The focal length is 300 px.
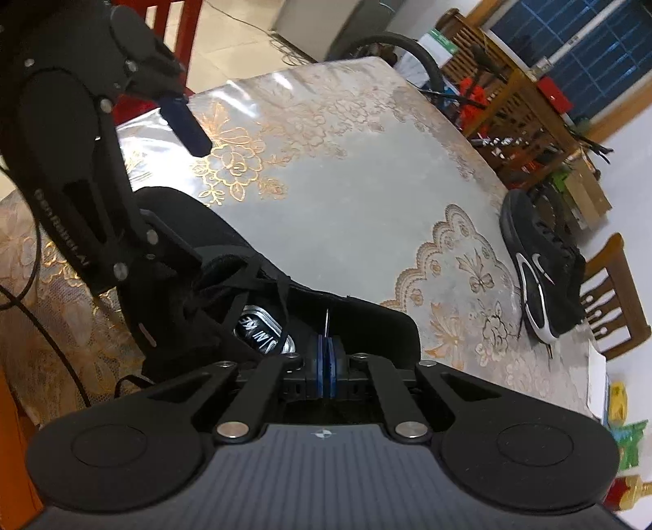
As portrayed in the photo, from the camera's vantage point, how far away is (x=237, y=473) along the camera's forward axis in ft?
0.138

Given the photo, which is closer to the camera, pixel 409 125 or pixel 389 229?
pixel 389 229

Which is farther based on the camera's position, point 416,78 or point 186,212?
point 416,78

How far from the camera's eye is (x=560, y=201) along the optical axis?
1279 mm

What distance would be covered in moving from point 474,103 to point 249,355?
1.573m

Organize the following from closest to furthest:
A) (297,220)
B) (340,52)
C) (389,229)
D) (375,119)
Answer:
(297,220) < (389,229) < (375,119) < (340,52)

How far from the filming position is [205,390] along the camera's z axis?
0.069 m

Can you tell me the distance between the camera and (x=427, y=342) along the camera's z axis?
12.46 inches

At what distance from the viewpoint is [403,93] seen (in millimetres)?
544

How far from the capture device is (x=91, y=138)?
8.2cm

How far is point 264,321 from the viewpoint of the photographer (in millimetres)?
170

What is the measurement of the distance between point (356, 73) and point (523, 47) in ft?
6.634

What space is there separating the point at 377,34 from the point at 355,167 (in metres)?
1.361

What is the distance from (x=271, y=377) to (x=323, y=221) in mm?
249

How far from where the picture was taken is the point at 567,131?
31.24 inches

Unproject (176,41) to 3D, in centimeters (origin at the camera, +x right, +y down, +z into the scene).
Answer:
(-40.3, -61.3, 58.7)

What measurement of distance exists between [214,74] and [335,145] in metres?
1.458

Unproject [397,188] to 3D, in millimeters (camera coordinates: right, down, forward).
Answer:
(99, -106, 395)

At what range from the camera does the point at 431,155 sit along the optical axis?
481 millimetres

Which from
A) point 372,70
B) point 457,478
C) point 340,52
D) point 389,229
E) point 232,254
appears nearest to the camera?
point 457,478

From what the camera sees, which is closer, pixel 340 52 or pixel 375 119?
pixel 375 119

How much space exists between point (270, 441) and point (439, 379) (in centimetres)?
4.9

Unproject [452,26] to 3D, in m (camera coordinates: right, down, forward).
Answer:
(0.881, -1.644, 1.461)
